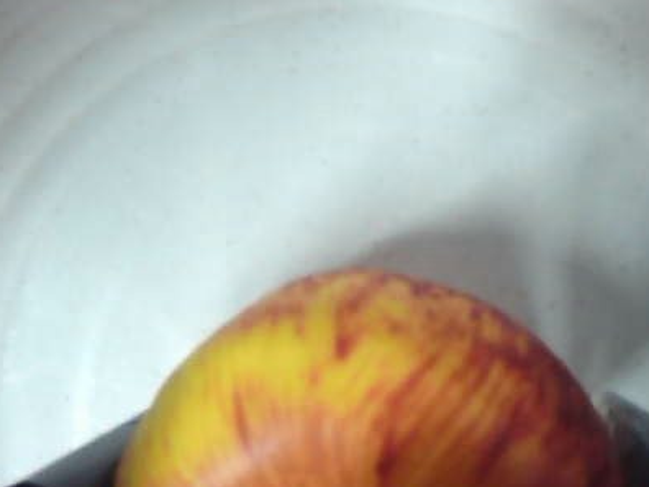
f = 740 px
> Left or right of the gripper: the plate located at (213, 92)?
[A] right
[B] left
B
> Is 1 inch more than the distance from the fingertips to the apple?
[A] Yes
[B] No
B
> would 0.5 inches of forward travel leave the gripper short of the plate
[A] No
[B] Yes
B
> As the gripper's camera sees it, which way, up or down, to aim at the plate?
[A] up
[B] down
A
